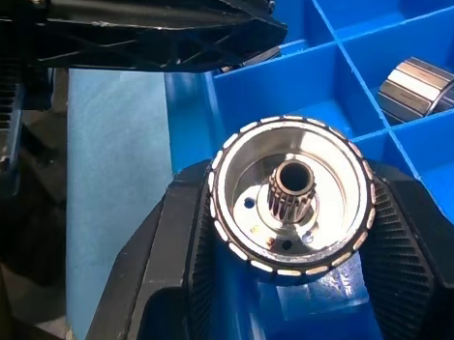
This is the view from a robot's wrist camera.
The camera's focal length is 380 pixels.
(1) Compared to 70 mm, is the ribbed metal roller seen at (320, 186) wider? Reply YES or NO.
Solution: NO.
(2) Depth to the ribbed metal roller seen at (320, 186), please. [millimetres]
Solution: 84 mm.
